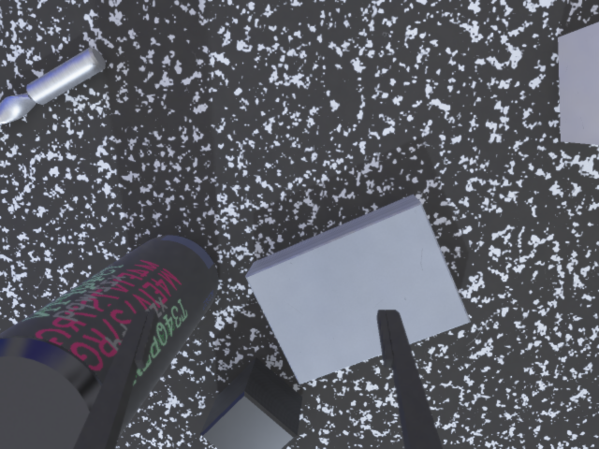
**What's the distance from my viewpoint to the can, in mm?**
147 millimeters

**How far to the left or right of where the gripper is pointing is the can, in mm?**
left 58 millimeters

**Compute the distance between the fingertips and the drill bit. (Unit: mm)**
184 millimeters

